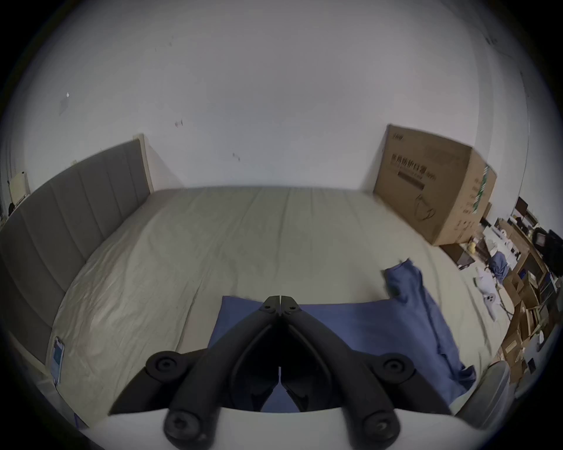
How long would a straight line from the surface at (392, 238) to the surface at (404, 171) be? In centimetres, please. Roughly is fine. 46 centimetres
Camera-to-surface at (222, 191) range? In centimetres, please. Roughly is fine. 85 centimetres
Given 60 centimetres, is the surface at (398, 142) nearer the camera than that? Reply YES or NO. NO
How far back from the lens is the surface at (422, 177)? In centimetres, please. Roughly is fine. 62 centimetres
